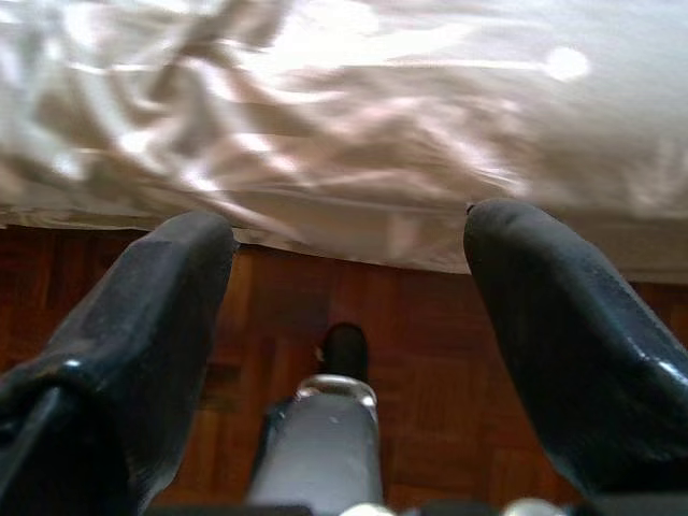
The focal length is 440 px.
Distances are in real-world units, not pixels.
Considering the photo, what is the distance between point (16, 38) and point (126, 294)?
12.34 inches

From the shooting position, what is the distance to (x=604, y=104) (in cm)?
26.7

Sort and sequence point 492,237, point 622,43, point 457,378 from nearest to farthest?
point 492,237 → point 622,43 → point 457,378

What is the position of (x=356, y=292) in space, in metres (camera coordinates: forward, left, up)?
(0.700, -0.027, -0.065)

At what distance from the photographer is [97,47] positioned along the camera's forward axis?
274 mm

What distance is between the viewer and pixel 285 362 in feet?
2.308

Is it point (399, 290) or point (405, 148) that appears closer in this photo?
point (405, 148)

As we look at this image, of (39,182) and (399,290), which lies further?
(399,290)

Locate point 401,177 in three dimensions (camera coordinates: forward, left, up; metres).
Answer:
(0.295, -0.042, 0.052)

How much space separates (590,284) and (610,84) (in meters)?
0.266

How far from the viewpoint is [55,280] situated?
29.39 inches

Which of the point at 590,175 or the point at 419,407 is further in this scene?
the point at 419,407

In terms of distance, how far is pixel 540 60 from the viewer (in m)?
0.268

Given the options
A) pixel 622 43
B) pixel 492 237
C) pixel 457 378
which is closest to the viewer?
pixel 492 237

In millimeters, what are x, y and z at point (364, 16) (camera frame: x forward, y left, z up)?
(271, -16, 150)

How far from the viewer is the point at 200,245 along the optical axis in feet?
0.255

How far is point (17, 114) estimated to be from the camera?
0.287m

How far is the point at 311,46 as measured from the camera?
27.3 centimetres

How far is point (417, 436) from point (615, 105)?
0.578m

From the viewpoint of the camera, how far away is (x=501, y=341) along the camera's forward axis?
8.5 centimetres

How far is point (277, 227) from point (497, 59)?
195 mm

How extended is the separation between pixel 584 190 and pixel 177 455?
0.304 m
